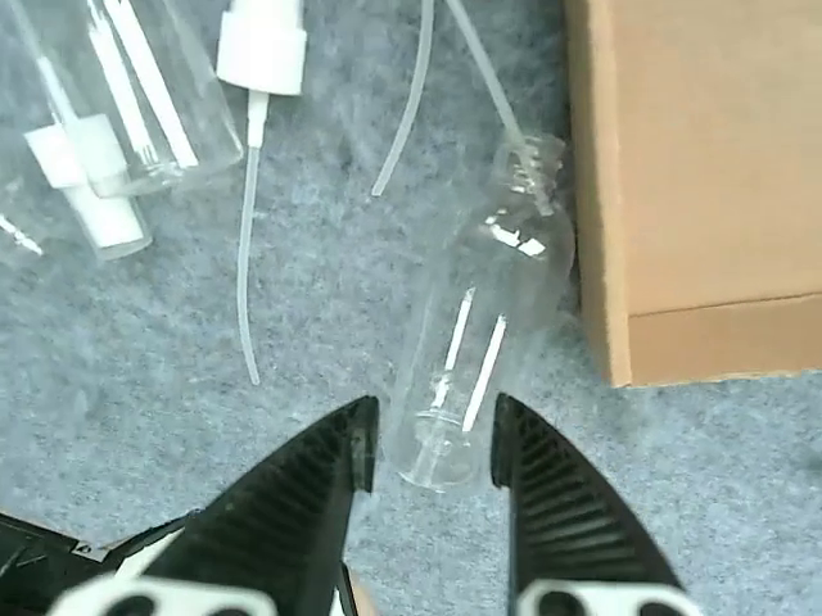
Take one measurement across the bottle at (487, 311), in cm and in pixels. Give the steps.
Actual size ≈ 4.5 cm
Opposite edges: (423, 284), (536, 333)
Apparent size = √((536 - 423)² + (333 - 284)²) = 123 px
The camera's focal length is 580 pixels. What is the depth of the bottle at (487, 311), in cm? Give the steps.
Depth = focal length × actual size / apparent size = 580 × 4.5 / 123 = 21.2 cm
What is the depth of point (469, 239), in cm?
19.5
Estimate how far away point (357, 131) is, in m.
0.182
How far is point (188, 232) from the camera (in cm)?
19.8
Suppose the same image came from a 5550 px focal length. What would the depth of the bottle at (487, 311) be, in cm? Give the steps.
Depth = focal length × actual size / apparent size = 5550 × 4.5 / 123 = 203.0 cm
